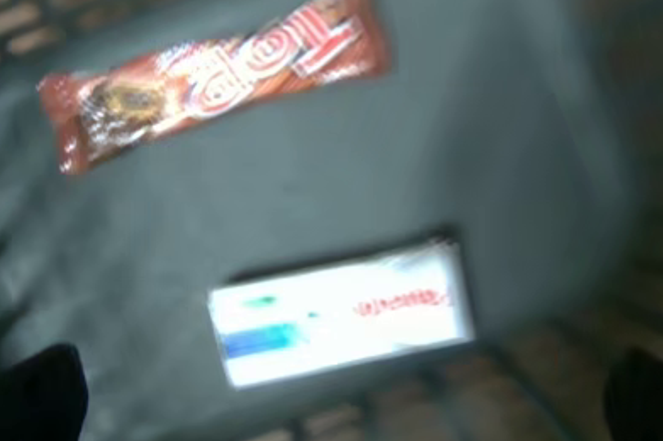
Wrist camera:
Work out how far the red-brown candy bar seen at 211,70 is from the camera's viewpoint. Report lengths in inches. A rough figure will do.
Answer: about 12 inches
Work out how far the white-and-blue flat box seen at 341,311 is from the camera's viewpoint. Report lengths in inches. A rough figure will do.
Answer: about 11 inches
Check whether the width of the white-and-blue flat box seen at 341,311 is under 1 inch.
Answer: no
Can you estimate how long the white-and-blue flat box seen at 341,311 is, in inches? A rough figure will do.
Answer: about 5 inches
